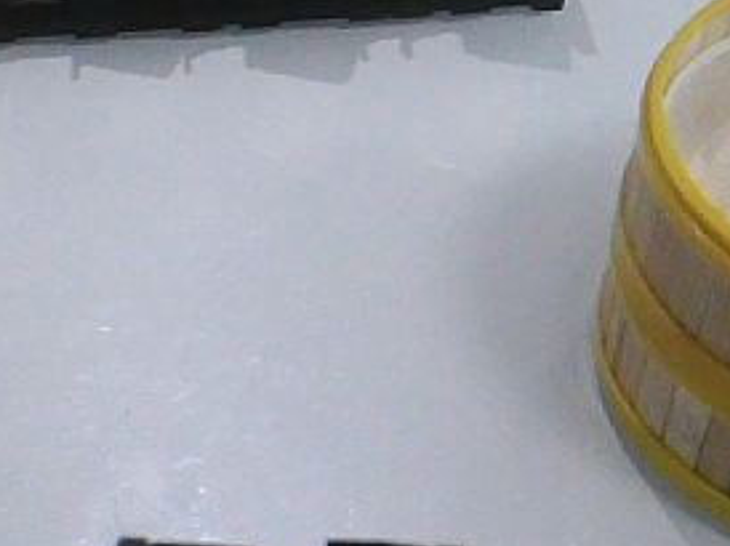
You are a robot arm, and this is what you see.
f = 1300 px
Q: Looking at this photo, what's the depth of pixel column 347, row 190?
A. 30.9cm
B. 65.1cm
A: B
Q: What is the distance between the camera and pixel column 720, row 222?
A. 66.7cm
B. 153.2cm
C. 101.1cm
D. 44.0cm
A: D
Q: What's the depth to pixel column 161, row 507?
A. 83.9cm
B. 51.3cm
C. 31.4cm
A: B
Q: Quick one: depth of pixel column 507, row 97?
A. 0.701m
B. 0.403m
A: A
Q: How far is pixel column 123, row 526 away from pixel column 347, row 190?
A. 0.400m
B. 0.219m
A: B
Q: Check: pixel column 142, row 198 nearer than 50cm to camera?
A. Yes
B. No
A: B
